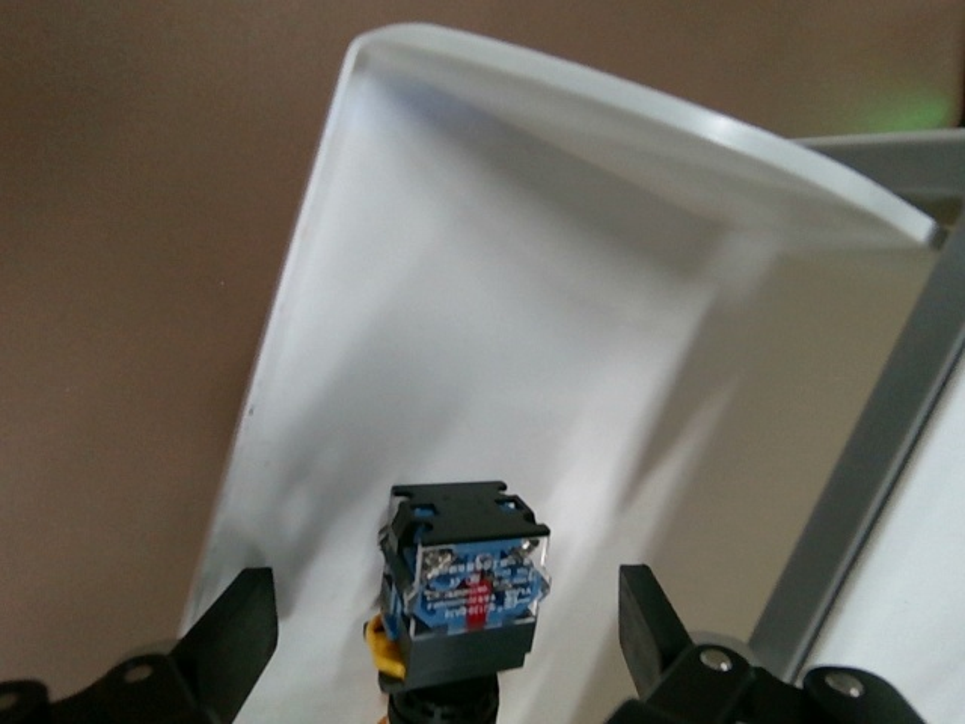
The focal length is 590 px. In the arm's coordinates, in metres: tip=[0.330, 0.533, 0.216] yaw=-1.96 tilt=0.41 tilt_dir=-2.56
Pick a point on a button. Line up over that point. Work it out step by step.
Button: at (465, 585)
Spot straight below the gripper: (447, 576)
Error right in the picture ≈ -0.002 m
Error up in the picture ≈ 0.016 m
Picture right, in the arm's axes = (cos(yaw), sin(yaw)) = (cos(-1.96), sin(-1.96)) = (-0.379, -0.925)
Picture up, in the arm's axes = (-sin(yaw), cos(yaw)) = (0.925, -0.379)
Move = error right × picture right + error up × picture up = -0.002 × (-0.379, -0.925) + 0.016 × (0.925, -0.379) = (0.016, -0.004) m
New position = tip + move = (0.330, 0.533) + (0.016, -0.004) = (0.346, 0.529) m
Distance to move = √(0.016² + (-0.004)²) = 0.016 m
Lined up to begin with (within 0.02 m)? 0.016 < 0.02, so yes
